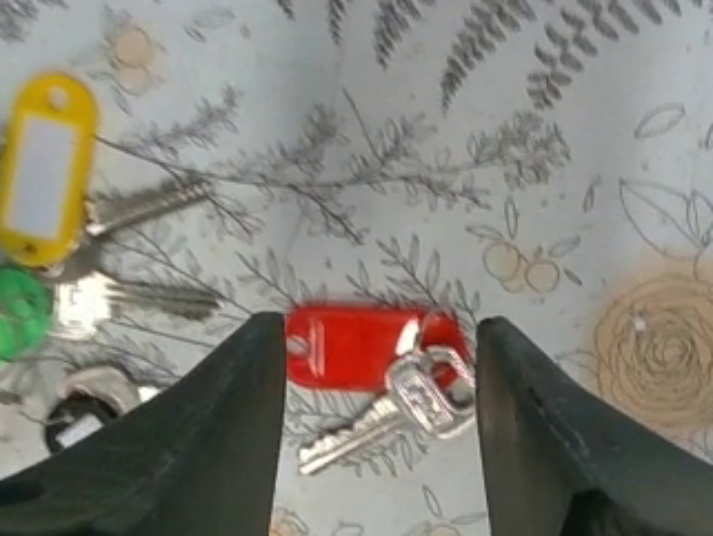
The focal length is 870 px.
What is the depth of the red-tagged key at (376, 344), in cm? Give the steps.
Physical size ≈ 2.2 cm
Edges: (376, 305), (376, 390)
Size in pixels = 390 - 305 = 85 px
Depth = focal length · physical size / size in pixels = 870 · 2.2 / 85 = 22.5 cm
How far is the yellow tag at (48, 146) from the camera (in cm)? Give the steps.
Physical size ≈ 4.9 cm
Edges: (30, 266), (59, 75)
Size in pixels = √((59 - 30)² + (266 - 75)²) = 193 px
Depth = focal length · physical size / size in pixels = 870 · 4.9 / 193 = 22.1 cm
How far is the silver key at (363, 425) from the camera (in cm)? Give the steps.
Physical size ≈ 3.1 cm
Edges: (298, 461), (400, 406)
Size in pixels = √((400 - 298)² + (461 - 406)²) = 116 px
Depth = focal length · physical size / size in pixels = 870 · 3.1 / 116 = 23.2 cm
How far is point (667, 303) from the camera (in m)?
0.212
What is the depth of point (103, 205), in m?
0.220
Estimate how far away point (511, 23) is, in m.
0.203
